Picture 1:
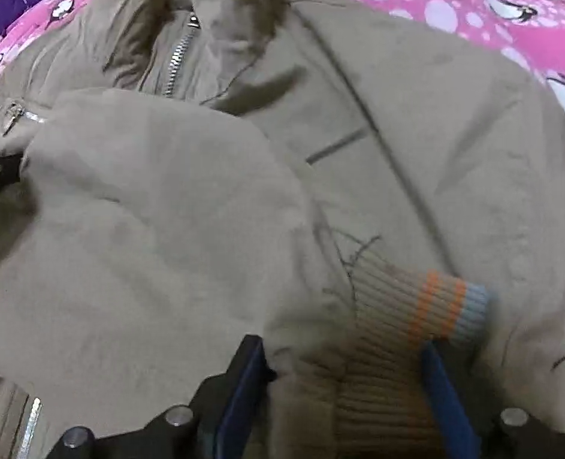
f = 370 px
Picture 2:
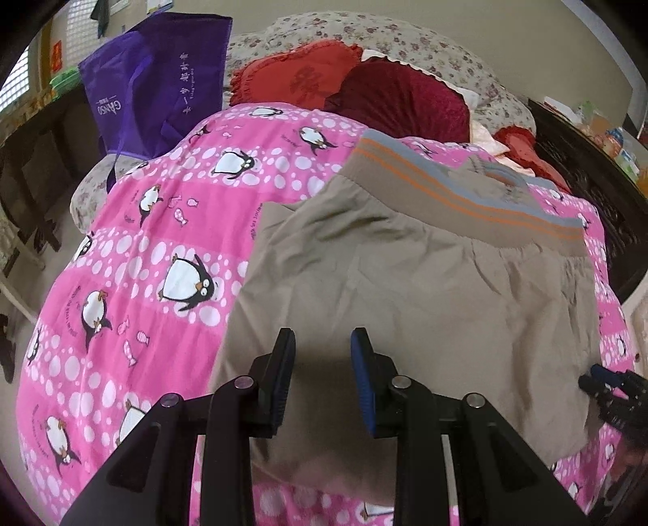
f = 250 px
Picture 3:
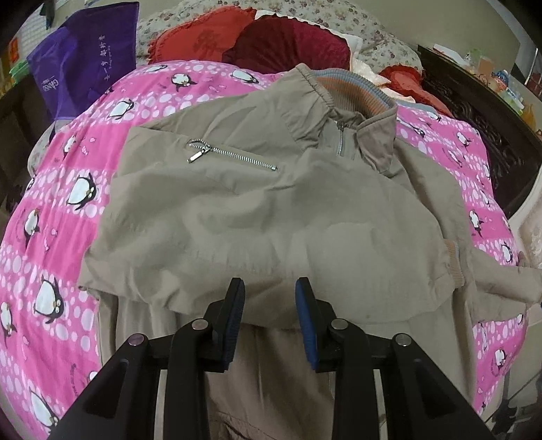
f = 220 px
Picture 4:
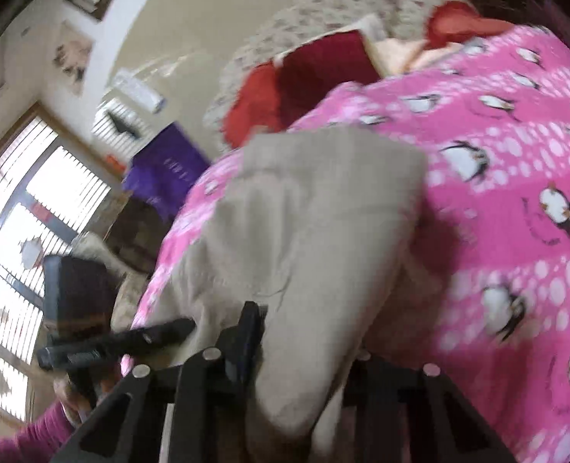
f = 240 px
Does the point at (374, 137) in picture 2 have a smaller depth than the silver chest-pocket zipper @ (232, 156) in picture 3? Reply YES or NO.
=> YES
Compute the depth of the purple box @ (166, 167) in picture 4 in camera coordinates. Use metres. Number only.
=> 0.733
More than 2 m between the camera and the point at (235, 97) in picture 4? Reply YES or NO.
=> NO
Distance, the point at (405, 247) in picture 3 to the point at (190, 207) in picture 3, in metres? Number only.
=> 0.202
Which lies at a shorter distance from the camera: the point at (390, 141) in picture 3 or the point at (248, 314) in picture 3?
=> point at (248, 314) in picture 3
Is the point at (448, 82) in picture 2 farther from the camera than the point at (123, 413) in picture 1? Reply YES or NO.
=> YES
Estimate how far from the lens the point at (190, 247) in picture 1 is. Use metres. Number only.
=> 0.129
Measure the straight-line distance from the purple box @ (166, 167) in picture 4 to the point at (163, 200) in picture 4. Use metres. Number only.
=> 0.118
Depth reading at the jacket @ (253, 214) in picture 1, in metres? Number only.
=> 0.118
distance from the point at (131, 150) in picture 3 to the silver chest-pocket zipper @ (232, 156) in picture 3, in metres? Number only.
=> 0.117
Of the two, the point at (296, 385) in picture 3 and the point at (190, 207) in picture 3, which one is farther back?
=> point at (190, 207) in picture 3
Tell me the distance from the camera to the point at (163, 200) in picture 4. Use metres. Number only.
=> 0.754
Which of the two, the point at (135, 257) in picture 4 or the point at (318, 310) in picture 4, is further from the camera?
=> point at (135, 257) in picture 4
